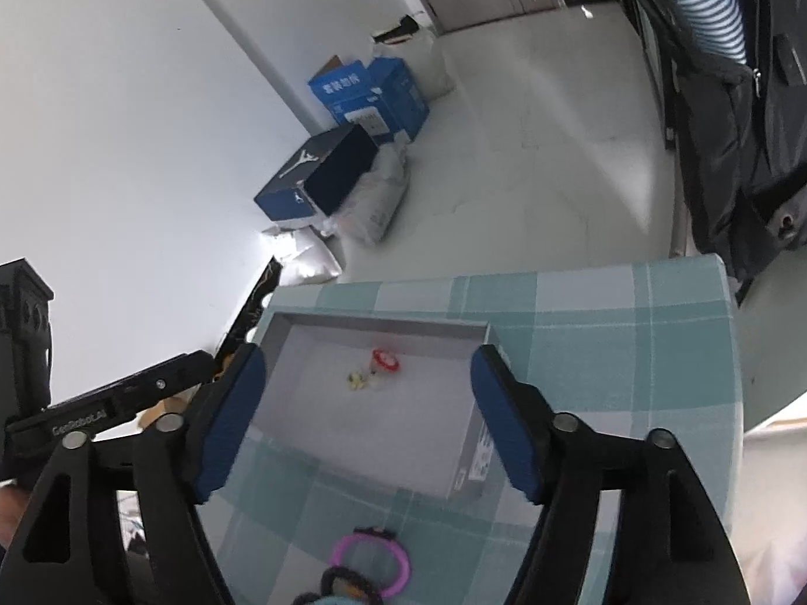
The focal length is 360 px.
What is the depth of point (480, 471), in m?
0.175
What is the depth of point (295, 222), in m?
1.088
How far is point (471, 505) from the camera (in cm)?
17.8
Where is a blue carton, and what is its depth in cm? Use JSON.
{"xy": [381, 98], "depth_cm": 119.6}
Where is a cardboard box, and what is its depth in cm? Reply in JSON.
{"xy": [316, 179], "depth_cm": 97.5}
